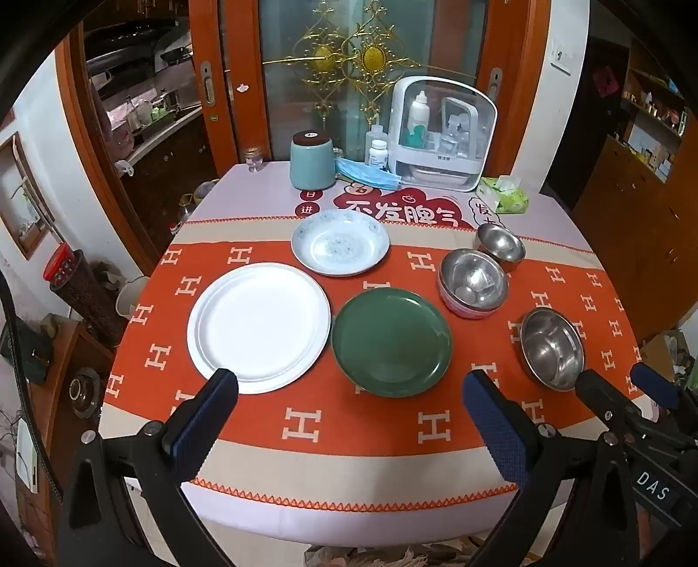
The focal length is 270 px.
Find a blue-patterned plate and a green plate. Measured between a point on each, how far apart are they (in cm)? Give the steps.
Blue-patterned plate: at (340, 242), depth ≈ 50.2 cm
Green plate: at (391, 340), depth ≈ 38.4 cm
Difference across the image ≈ 18.3 cm
Depth difference = 50.2 - 38.4 = 11.8 cm
Distance = √(difference across the image² + depth difference²) = √(18.3² + 11.8²) = 21.8 cm
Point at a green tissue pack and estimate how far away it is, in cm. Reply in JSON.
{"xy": [503, 194], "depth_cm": 57.7}
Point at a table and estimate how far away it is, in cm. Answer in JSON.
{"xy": [349, 519], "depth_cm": 23.8}
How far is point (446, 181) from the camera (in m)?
0.639
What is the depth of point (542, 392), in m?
0.330
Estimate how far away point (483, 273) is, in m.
0.406
